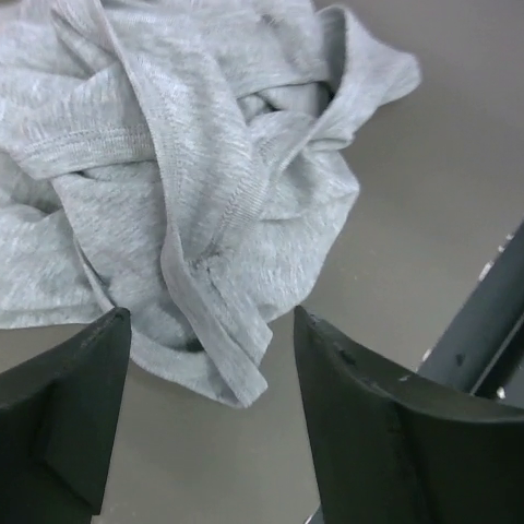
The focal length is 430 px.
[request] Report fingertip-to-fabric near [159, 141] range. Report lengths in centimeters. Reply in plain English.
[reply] The fabric near [159, 141] is 7 cm away.
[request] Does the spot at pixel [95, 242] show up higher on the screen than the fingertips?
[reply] Yes.
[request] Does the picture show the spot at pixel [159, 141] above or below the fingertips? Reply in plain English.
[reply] In the picture, the spot at pixel [159, 141] is above the fingertips.
